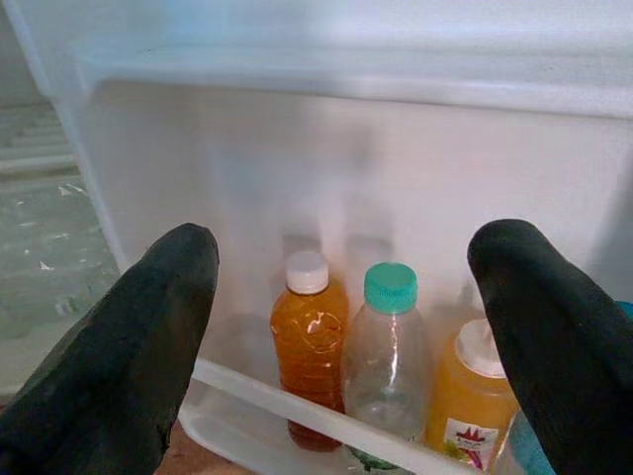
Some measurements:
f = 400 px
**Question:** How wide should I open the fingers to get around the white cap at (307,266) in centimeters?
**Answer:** 2.5 cm

